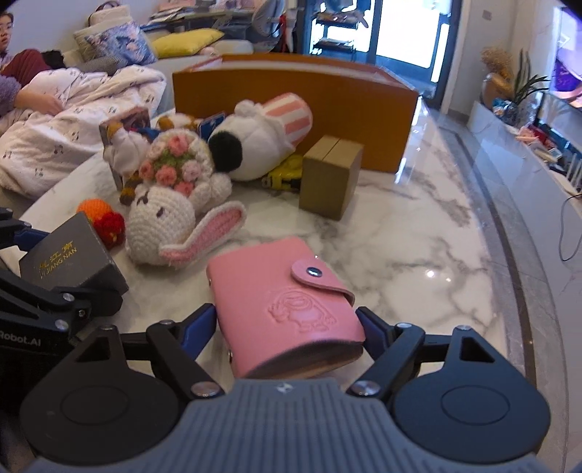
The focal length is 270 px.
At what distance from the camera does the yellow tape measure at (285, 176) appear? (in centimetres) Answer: 27.2 cm
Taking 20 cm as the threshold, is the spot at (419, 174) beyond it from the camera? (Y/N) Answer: Y
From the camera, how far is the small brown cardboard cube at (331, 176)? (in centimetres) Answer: 22.6 cm
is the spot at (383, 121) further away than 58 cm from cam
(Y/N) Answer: N
